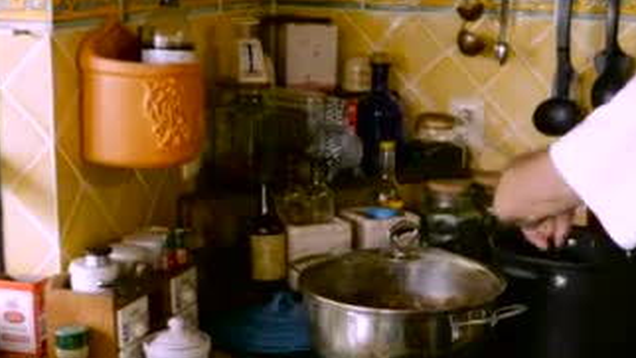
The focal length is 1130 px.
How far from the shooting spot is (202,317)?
6.66ft

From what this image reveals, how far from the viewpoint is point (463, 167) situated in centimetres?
238

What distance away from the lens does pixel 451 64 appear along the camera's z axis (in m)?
2.38

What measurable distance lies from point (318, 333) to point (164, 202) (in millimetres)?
495

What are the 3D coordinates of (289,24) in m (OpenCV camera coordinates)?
(-0.06, -0.32, 2.37)

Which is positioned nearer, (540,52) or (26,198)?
(26,198)

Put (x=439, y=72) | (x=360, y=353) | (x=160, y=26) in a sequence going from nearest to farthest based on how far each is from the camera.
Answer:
1. (x=360, y=353)
2. (x=160, y=26)
3. (x=439, y=72)

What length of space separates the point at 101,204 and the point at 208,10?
1.65 feet

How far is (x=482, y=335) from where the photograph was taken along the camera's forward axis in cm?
168

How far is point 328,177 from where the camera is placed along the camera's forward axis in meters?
2.24

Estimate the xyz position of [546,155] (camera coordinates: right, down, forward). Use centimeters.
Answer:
(26, -3, 127)

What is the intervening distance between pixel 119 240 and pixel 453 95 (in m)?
0.84

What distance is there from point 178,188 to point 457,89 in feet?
2.10

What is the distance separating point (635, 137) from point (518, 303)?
0.70 m

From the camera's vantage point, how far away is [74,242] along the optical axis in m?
1.78

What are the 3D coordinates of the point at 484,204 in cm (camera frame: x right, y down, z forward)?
(33, 5, 226)

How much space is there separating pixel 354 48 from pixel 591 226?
67 cm

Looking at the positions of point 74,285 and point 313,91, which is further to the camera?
point 313,91

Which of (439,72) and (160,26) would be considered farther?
(439,72)

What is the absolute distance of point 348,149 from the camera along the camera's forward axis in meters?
2.28

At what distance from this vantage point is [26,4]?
1686 mm

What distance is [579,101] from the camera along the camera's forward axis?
7.60 feet

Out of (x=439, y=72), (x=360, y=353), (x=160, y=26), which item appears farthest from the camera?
(x=439, y=72)
